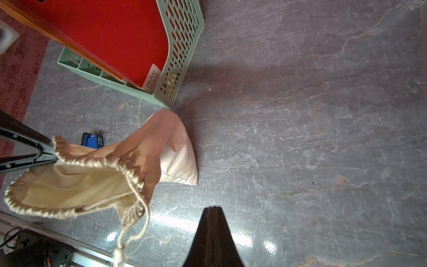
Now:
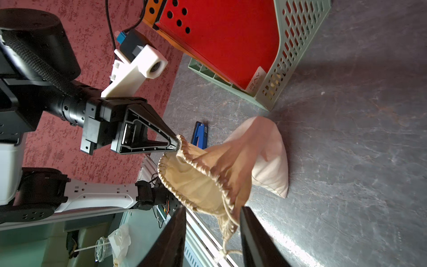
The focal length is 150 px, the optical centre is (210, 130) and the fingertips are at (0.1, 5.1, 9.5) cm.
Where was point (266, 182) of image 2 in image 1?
[178, 174]
